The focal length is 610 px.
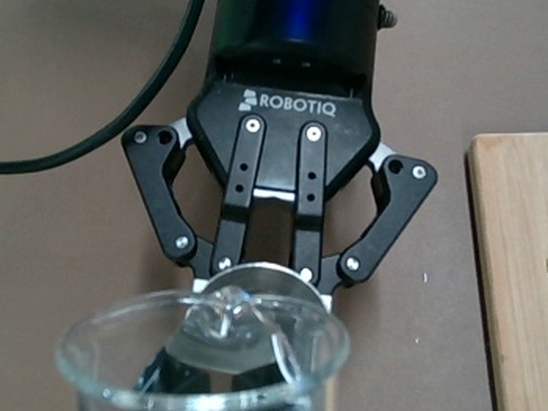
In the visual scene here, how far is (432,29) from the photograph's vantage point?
0.405 metres

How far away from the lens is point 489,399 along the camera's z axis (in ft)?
1.036

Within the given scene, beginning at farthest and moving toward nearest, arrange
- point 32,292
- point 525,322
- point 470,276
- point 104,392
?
1. point 32,292
2. point 470,276
3. point 525,322
4. point 104,392

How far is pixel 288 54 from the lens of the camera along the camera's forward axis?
22.7cm

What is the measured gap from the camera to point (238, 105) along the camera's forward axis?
0.239 m

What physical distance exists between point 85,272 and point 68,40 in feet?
0.583

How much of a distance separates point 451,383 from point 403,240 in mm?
81

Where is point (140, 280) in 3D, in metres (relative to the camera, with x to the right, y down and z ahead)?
(-0.079, 0.044, 0.359)

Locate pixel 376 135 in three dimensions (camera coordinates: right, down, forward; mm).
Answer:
(40, -27, 236)

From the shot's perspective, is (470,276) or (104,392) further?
(470,276)

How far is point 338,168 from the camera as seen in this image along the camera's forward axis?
230mm

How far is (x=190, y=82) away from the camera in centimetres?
40.8

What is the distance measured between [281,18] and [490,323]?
0.650 ft

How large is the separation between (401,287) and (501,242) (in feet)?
0.195

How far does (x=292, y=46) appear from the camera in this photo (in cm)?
22.4

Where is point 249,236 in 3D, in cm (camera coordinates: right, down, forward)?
(-0.9, 1.1, 23.2)

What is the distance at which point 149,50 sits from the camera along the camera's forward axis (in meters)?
0.422

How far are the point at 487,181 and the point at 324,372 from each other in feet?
0.785

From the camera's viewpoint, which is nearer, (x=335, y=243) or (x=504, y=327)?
(x=504, y=327)

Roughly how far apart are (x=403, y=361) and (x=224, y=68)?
0.185m

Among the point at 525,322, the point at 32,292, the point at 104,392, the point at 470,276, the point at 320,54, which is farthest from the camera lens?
the point at 32,292

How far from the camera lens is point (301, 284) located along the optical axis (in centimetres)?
21.2

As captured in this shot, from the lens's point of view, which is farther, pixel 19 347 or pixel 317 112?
pixel 19 347
